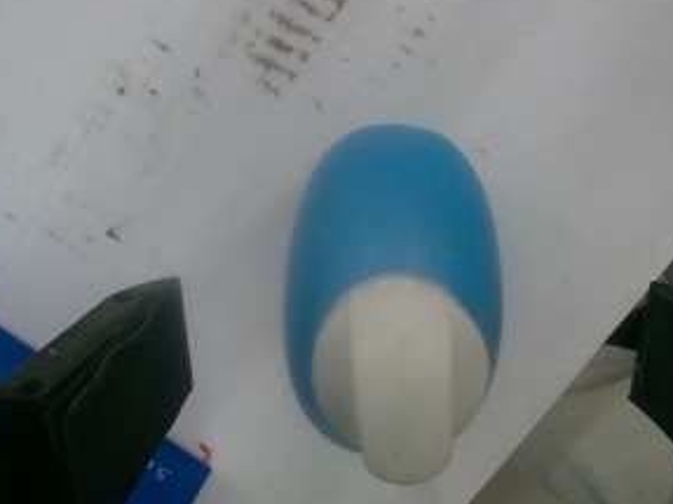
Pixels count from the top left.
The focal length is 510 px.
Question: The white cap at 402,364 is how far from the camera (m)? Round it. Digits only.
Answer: 0.09

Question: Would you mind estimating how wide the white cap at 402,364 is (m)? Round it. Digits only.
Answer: 0.03

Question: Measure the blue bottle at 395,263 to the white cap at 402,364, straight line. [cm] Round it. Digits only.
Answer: 2

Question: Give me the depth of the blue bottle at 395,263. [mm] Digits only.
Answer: 102

